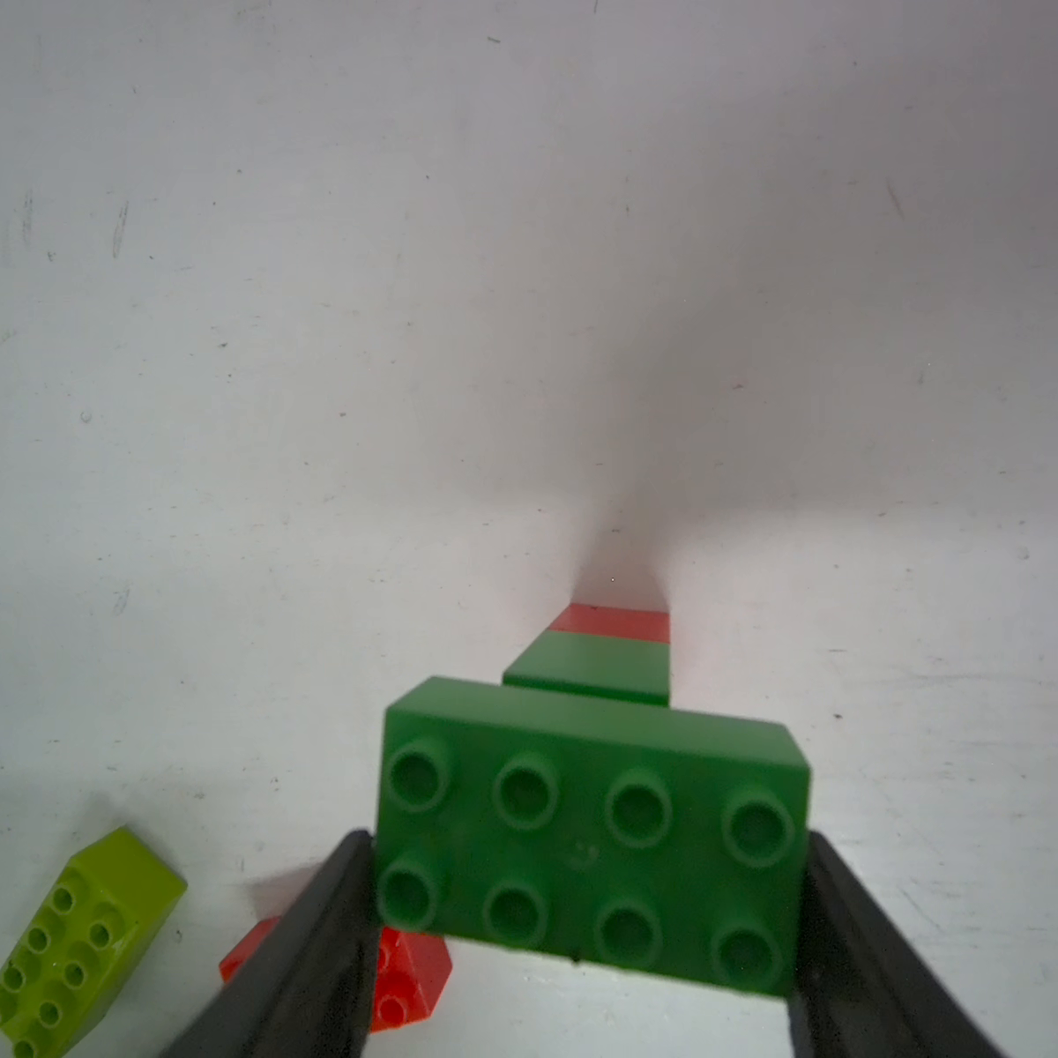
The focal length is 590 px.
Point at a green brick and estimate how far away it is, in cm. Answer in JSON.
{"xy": [592, 828], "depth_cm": 8.2}
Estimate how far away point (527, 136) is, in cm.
18.6
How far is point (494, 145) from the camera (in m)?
0.188
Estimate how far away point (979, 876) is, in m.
0.177
